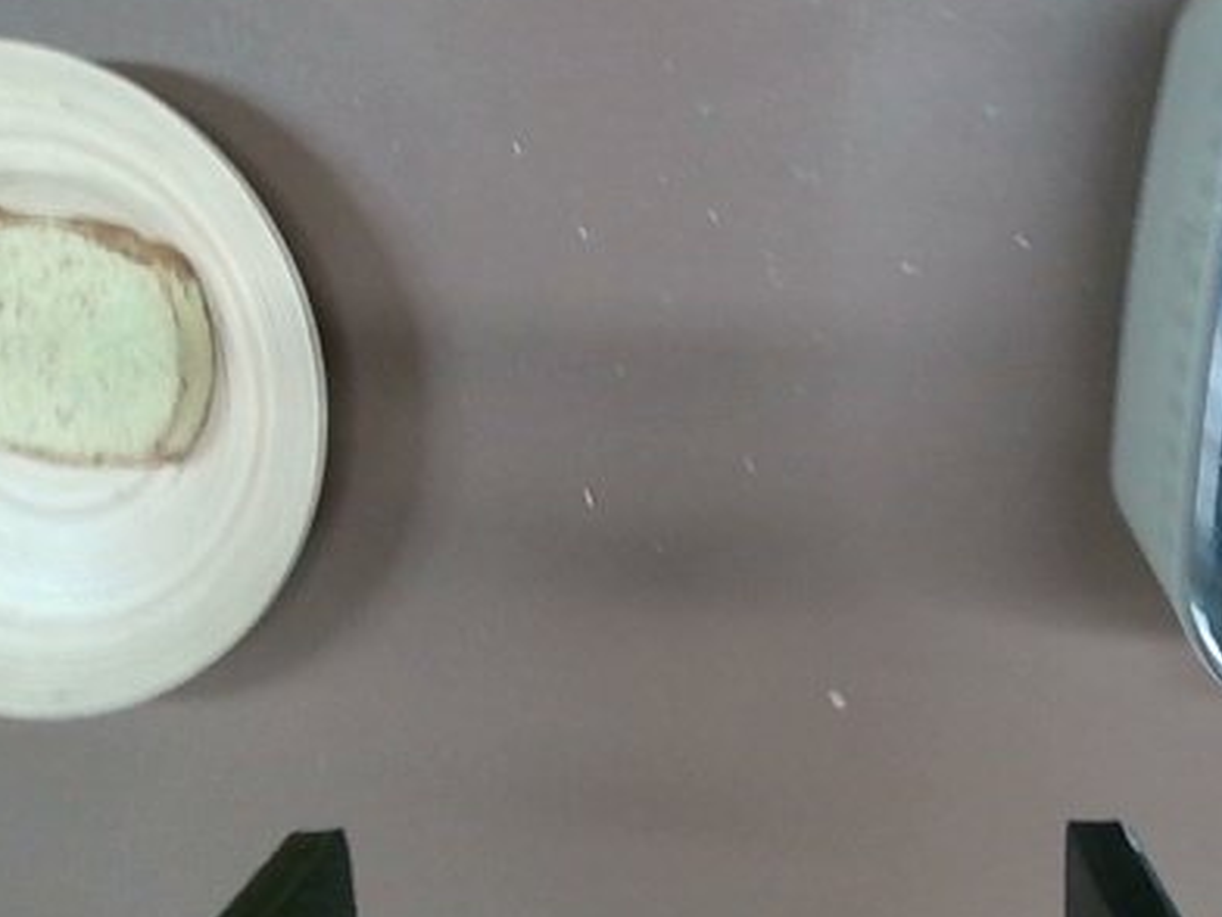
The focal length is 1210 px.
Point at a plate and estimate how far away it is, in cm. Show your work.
Location: (17, 587)
Endpoints: (56, 51), (56, 715)
Apparent span = 715 − 51 = 664 px
Physical span ≈ 30.4 cm
Distance = focal length × physical span ÷ apparent span = 1210 × 30.4 ÷ 664 = 55.4 cm
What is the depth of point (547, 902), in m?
0.578
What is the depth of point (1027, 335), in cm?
50.3
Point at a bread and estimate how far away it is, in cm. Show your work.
Location: (57, 338)
Endpoints: (34, 456), (63, 221)
Apparent span = √((63 − 34)² + (456 − 221)²) = 237 px
Physical span ≈ 11.0 cm
Distance = focal length × physical span ÷ apparent span = 1210 × 11.0 ÷ 237 = 56.2 cm
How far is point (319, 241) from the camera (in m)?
0.540
